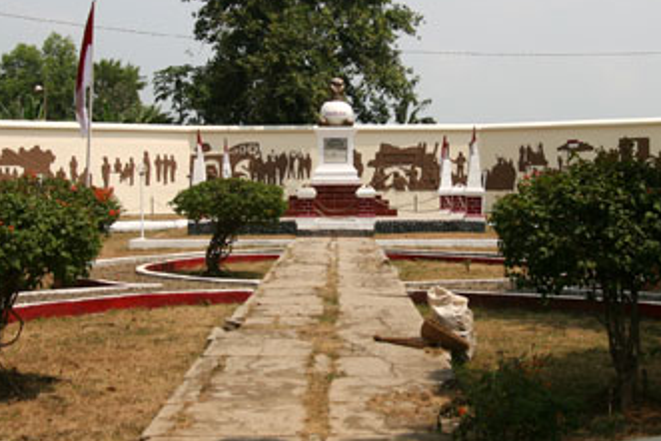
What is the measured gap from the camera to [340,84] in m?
25.4

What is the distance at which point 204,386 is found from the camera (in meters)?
6.03

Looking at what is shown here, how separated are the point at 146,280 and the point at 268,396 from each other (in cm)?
813

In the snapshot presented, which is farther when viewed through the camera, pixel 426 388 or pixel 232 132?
pixel 232 132

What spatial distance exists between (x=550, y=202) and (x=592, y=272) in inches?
20.3

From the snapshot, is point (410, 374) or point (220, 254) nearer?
point (410, 374)

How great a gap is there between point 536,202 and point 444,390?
52.5 inches

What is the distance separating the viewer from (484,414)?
4687 mm

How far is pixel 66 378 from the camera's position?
712 cm

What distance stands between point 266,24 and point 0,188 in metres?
30.5

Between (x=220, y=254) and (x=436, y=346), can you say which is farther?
(x=220, y=254)

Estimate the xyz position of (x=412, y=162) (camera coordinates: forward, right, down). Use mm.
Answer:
(29108, 2542, -1805)

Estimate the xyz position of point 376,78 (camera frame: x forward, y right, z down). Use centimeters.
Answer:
(3621, 178, -549)

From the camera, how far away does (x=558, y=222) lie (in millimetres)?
5887

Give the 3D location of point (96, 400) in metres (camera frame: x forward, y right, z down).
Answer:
(6.40, -1.59, 1.22)

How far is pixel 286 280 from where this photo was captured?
38.0ft

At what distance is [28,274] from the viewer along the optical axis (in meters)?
6.20

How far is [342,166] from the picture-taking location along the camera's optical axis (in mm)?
25226

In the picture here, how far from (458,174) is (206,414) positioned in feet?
80.3

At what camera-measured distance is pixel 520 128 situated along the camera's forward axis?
2919 cm

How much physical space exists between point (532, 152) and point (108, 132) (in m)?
12.8

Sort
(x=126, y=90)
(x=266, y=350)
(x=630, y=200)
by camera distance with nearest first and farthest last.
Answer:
(x=630, y=200) → (x=266, y=350) → (x=126, y=90)

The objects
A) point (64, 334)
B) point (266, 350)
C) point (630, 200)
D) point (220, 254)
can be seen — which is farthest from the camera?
point (220, 254)
